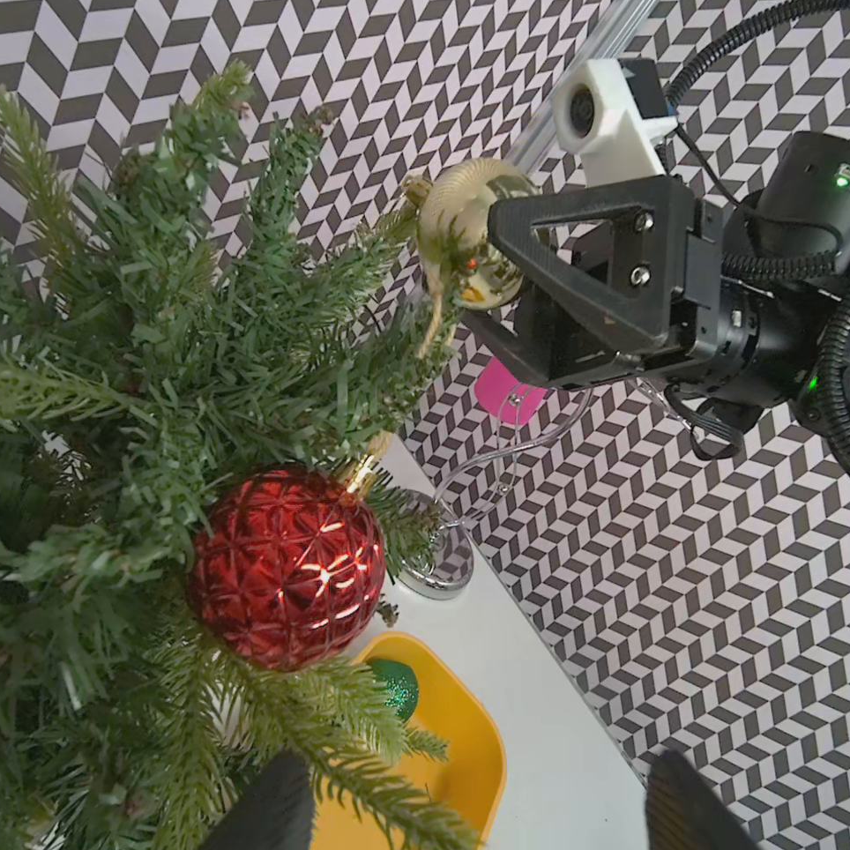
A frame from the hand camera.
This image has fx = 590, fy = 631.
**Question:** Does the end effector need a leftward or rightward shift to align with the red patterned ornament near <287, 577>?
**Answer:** Left!

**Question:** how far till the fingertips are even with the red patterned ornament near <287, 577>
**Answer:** Looks like 5.6 cm.

